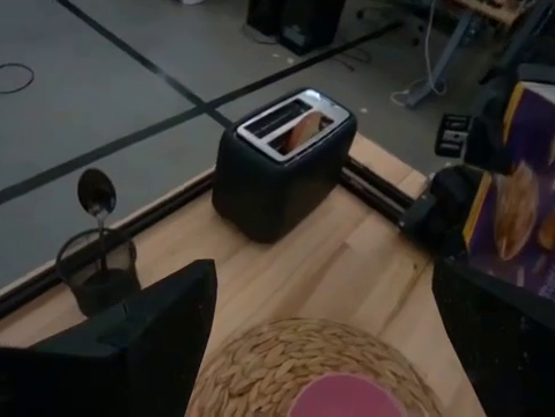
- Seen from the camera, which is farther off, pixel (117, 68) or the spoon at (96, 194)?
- pixel (117, 68)
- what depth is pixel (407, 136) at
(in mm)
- 2343 mm
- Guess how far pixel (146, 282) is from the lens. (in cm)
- 56.0 cm
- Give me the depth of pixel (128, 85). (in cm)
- 215.1 cm
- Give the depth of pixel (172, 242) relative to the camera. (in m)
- 0.612 m
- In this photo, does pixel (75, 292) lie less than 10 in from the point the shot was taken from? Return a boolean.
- false
